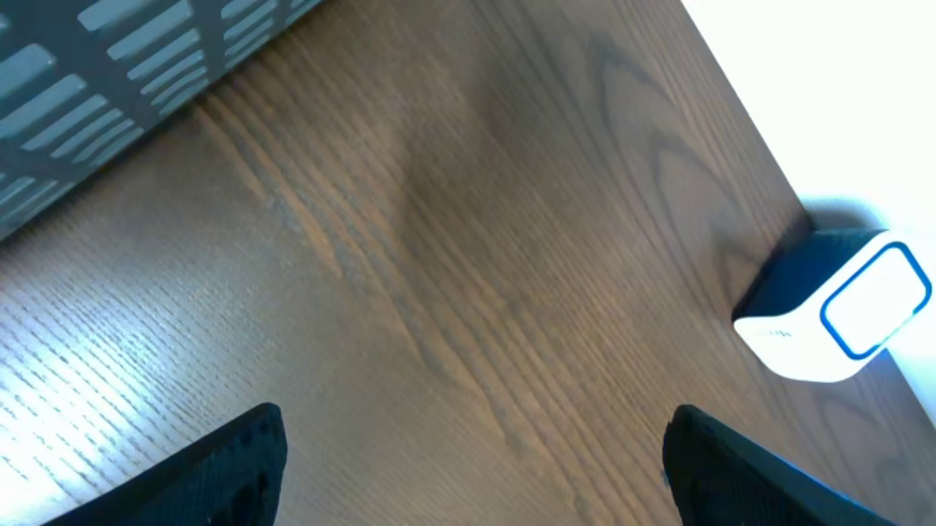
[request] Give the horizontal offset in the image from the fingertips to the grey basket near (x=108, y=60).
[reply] 0.100 metres left
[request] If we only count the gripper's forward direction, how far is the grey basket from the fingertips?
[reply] 0.071 metres
